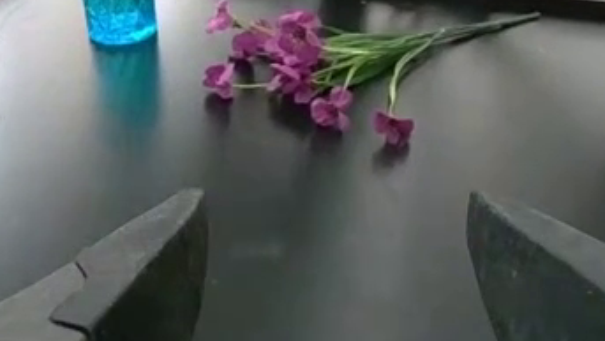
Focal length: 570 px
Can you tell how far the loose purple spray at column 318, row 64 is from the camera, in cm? 45.2 centimeters
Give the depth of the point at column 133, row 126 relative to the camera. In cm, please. 41.2 centimeters
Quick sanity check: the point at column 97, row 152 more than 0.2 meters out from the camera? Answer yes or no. yes
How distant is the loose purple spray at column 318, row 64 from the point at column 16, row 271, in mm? 260 millimeters
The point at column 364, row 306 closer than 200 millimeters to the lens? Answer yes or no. no
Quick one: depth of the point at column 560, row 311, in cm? 7.9 centimeters
